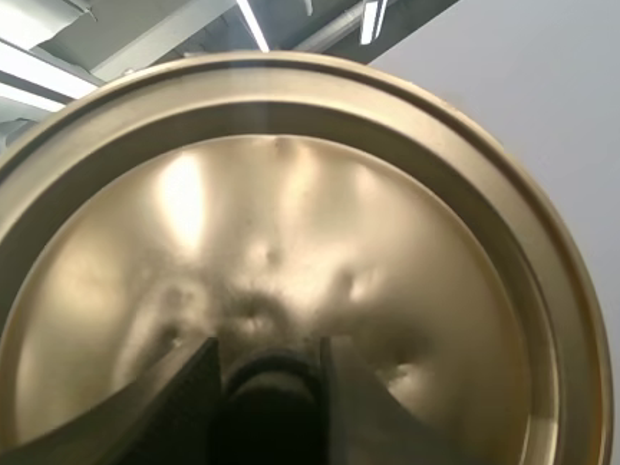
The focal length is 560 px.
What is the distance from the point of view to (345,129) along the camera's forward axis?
141 millimetres

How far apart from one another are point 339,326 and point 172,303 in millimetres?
42

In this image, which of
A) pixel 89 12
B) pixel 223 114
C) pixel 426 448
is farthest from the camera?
pixel 89 12

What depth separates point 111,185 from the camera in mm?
141

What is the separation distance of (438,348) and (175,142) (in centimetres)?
8.4

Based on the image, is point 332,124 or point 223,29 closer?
point 332,124

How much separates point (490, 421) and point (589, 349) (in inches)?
1.19

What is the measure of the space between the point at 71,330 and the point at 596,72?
0.38 meters

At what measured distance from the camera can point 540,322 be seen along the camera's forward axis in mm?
138

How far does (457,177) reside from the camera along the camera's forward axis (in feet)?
0.45

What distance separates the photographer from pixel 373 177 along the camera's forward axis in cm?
14.4

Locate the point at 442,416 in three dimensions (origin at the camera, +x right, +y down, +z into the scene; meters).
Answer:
(0.033, 0.045, 0.136)

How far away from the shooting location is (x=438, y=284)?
0.14 m

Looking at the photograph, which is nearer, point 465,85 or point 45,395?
point 45,395

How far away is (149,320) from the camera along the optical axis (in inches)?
5.50

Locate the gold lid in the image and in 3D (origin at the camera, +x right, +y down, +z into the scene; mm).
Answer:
(250, 224), at (-15, -2, 142)

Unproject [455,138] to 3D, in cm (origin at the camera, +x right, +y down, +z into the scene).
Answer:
(3.6, -2.3, 13.7)

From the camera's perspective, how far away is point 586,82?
0.38 m
